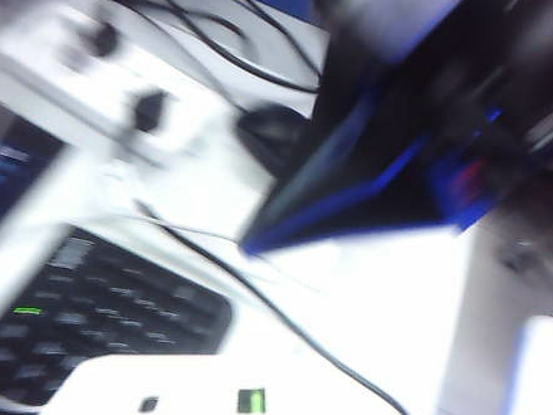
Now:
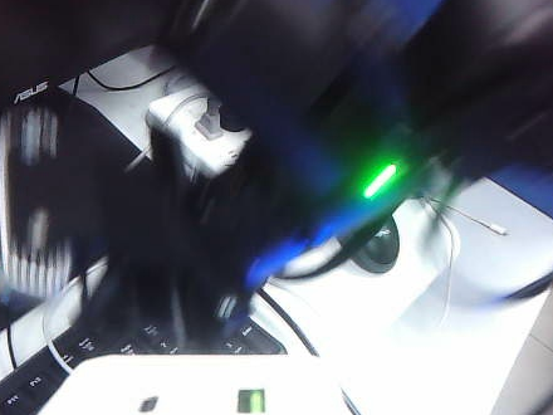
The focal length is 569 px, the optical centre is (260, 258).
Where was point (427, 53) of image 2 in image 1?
moved
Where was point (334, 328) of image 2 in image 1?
[280, 264]
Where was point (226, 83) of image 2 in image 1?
moved
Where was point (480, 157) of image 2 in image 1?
moved
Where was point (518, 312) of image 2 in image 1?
hidden
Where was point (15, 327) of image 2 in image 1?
out of view
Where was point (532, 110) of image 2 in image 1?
moved
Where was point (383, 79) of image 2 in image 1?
moved
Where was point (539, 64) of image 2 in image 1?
moved
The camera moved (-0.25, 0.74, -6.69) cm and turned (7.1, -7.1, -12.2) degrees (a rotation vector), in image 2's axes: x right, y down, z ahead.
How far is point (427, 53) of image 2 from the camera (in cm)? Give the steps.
In image 1: it moved, so can't triangulate
Estimated depth ≈ 19.7 cm
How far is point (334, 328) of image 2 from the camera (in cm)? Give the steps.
In image 1: (280, 264)
Lens distortion: small
With the camera's turn undone = (280, 264) rotated by (-7.1, 7.1, 12.2) degrees = (342, 347)
Shift in y = 347 - 328 = 19 px
Pixels from centre = 347 - 258 = 89 px
Depth = (focal length × move down - pixels from centre × move ahead) / shift = (569 × 0.74 - 89 × (-6.69)) / 19 = (421.06 - (-595.41)) / 19 = 1016.47 / 19 = 53.5 cm
